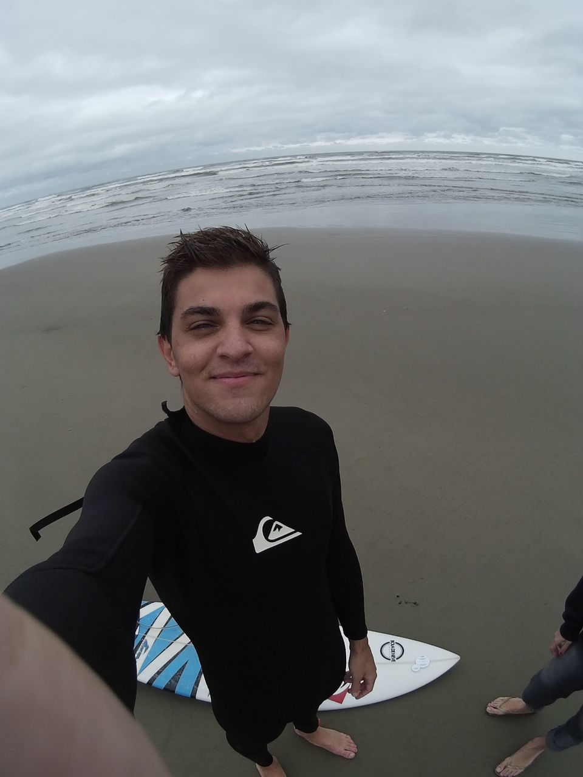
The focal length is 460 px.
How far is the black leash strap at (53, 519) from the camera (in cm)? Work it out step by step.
Edges: (31, 536), (82, 497)
Real span ≈ 6.9 cm
Span in pixels = √((82 - 31)² + (536 - 497)²) = 64 px
Distance = focal length · real span / span in pixels = 460 · 6.9 / 64 = 49.6 cm
